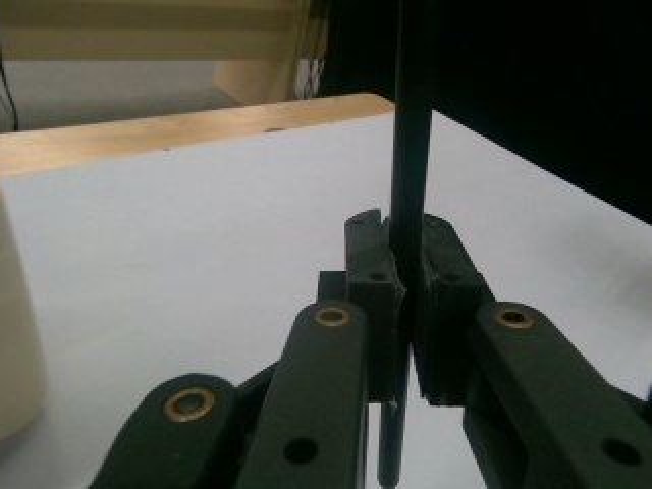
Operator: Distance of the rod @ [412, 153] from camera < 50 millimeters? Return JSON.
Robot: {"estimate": false}
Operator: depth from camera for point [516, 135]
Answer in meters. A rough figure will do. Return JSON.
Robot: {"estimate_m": 1.12}
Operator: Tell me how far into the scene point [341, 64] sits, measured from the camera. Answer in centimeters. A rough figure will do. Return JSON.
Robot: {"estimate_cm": 151}
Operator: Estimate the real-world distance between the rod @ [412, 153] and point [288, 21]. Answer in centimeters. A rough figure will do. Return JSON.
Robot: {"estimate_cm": 194}
